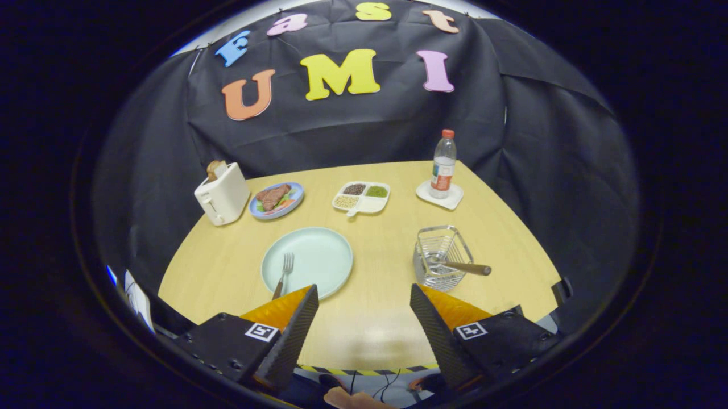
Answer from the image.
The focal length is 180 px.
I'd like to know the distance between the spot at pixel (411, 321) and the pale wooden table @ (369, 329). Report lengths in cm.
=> My estimate is 7.0 centimetres.
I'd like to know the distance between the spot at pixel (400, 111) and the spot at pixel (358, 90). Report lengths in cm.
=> My estimate is 24.0 centimetres.
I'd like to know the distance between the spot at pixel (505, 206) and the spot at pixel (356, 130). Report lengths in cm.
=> My estimate is 76.0 centimetres.
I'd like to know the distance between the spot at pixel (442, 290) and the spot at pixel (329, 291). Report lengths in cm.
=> My estimate is 20.3 centimetres.
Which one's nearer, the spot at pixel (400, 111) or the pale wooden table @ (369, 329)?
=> That would be the pale wooden table @ (369, 329).
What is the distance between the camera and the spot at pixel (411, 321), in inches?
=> Its depth is about 9.6 inches.
